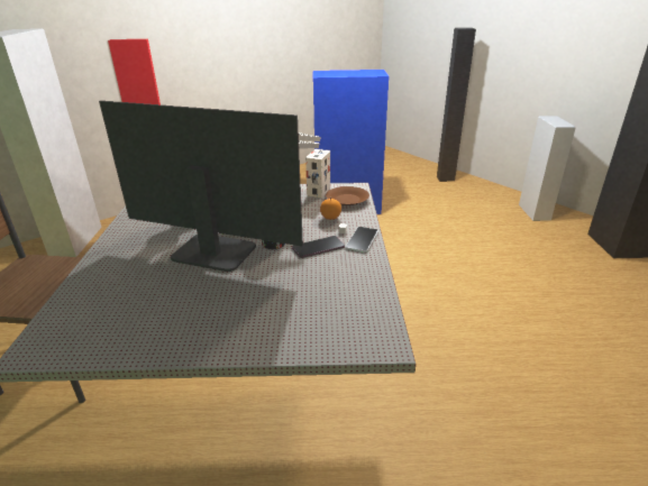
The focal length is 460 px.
the monitor at x=209, y=176 z-depth (m): 1.3
the box at x=318, y=173 depth from viewpoint (m): 1.7
the phone at x=318, y=246 observed depth (m): 1.4
depth separation the spot at pixel x=79, y=276 to the spot at pixel x=592, y=474 (m): 0.3
larger camera distance the spot at pixel x=367, y=303 or the plate at x=348, y=194: plate at x=348, y=194
dist the box at x=318, y=173 to the monitor at x=209, y=176 (m): 0.5
camera depth of the spot at pixel x=235, y=469 (m): 1.7
